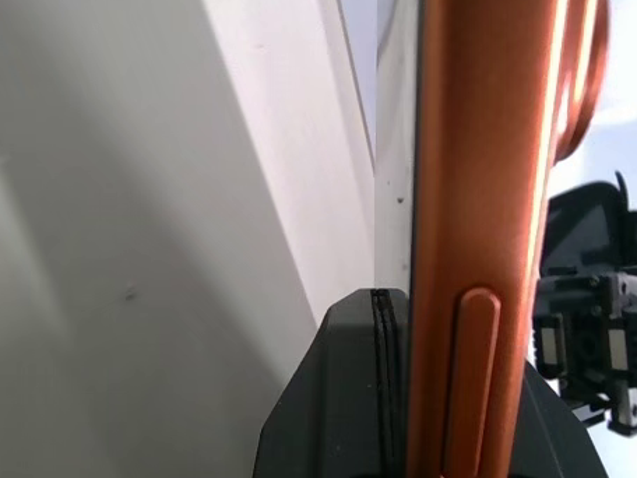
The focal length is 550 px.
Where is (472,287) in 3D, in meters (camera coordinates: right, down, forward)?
(0.015, 0.005, 0.054)

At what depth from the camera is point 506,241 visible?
2.09 inches

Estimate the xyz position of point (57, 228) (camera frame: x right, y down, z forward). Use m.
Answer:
(-0.039, -0.002, 0.086)

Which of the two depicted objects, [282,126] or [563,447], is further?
[282,126]

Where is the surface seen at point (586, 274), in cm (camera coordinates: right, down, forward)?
(13.3, 1.8, 26.7)

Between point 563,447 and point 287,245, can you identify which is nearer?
point 563,447

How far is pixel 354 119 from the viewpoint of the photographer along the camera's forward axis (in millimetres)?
227

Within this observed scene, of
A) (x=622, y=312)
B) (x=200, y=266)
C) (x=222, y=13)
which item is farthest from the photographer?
(x=622, y=312)

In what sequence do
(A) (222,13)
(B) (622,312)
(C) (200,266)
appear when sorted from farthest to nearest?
(B) (622,312) > (A) (222,13) > (C) (200,266)

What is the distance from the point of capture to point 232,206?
0.426 feet

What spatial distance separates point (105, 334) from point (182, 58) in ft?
0.219

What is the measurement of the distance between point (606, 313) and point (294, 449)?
242 millimetres

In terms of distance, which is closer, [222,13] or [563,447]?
[563,447]

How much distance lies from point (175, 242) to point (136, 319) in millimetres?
20

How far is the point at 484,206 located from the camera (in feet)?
0.173

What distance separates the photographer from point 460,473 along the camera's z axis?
0.178 feet

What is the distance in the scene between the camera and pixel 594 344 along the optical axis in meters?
0.261

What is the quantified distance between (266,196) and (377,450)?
0.095 metres

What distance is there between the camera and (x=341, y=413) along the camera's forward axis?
0.063m

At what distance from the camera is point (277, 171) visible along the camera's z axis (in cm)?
15.5

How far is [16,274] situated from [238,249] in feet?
0.176

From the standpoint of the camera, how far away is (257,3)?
0.543 ft
